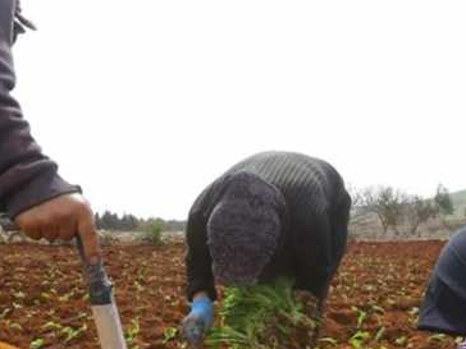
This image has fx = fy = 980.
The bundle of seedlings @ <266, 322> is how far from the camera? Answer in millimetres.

About 2701 millimetres.

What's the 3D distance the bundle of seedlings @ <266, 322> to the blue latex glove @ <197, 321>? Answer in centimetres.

About 19.4 centimetres.

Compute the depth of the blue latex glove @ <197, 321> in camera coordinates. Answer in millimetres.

About 2650 millimetres.

